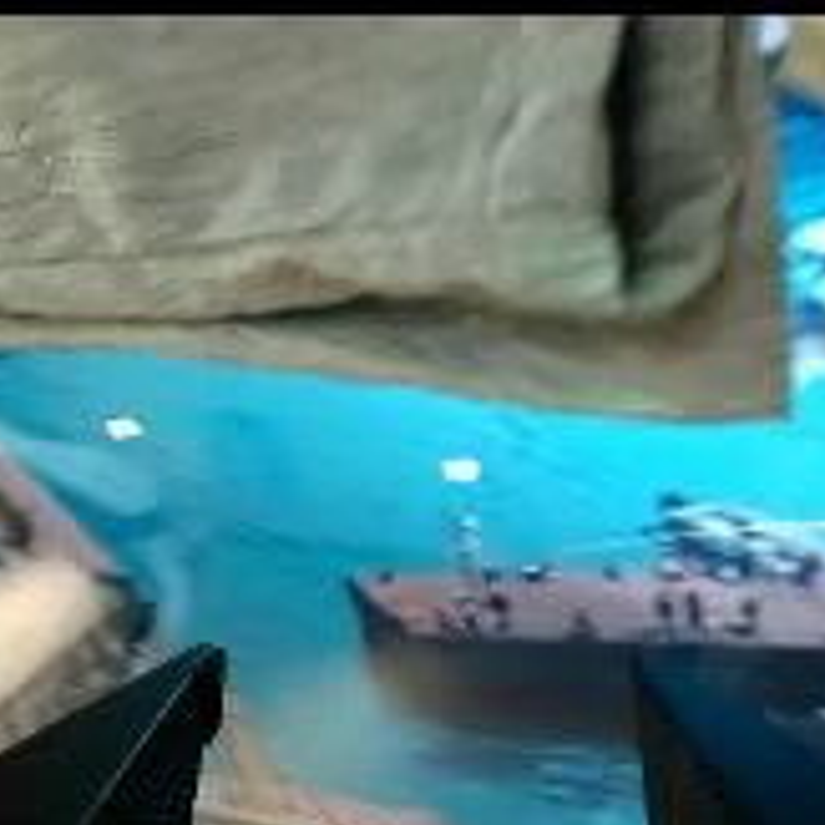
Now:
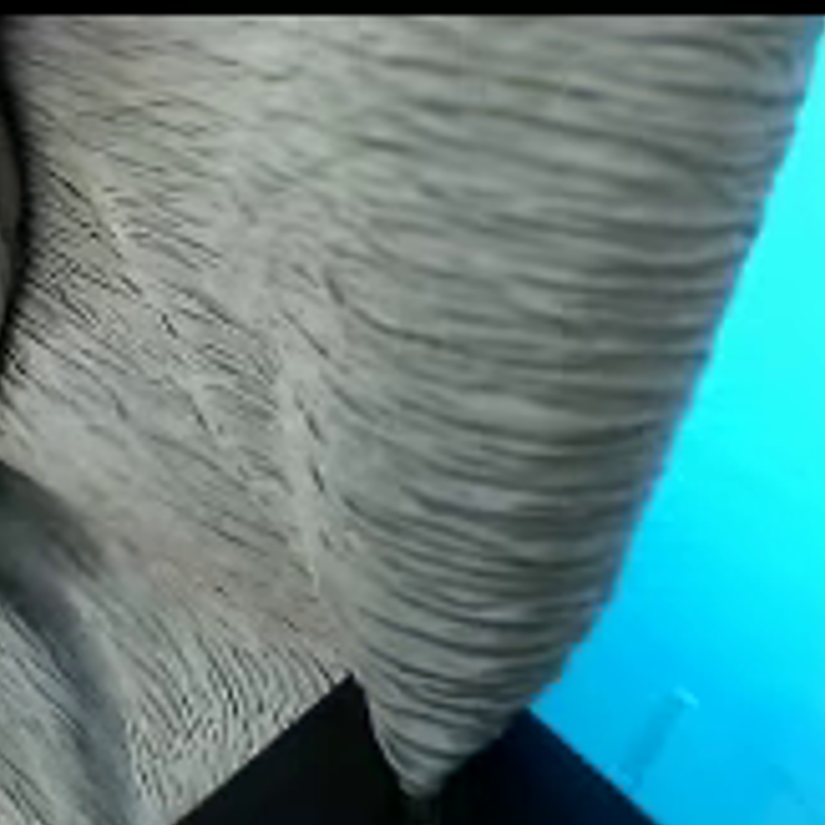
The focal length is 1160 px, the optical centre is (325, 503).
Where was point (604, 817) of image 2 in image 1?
on the gripper
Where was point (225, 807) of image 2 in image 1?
on the gripper
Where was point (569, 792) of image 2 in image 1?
on the gripper
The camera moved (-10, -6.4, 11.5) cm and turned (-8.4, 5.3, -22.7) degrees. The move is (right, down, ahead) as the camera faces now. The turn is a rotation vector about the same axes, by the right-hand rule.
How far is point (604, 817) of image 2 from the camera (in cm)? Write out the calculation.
Same point in image 1: it moves with the camera, so can't triangulate
Depth: about 11.2 cm
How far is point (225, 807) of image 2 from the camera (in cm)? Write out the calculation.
Same point in image 1: it moves with the camera, so can't triangulate
Depth: about 11.4 cm
